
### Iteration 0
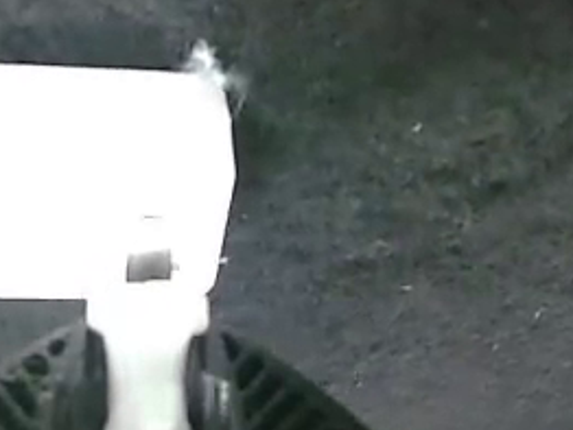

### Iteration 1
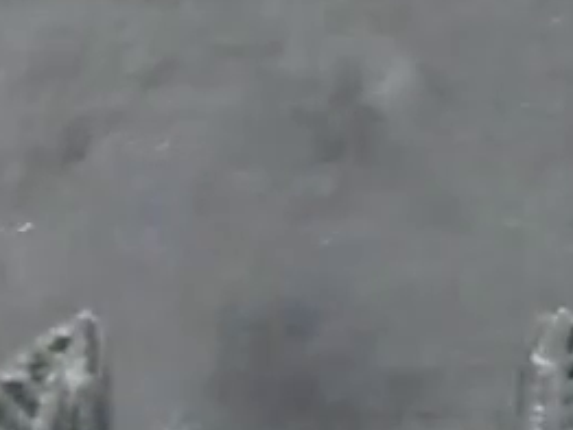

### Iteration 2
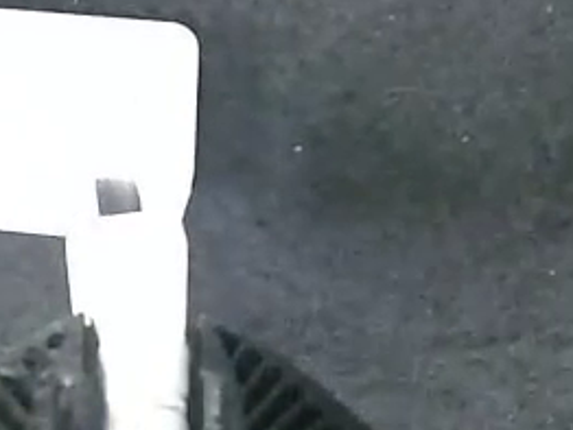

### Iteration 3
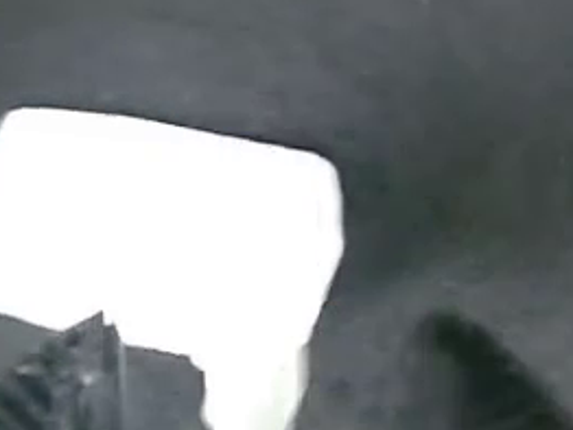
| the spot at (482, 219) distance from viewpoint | 157 mm. |
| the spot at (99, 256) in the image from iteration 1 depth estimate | 159 mm. |
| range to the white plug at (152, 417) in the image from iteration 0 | 124 mm. |
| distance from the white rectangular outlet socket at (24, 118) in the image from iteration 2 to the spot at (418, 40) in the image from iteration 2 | 59 mm. |
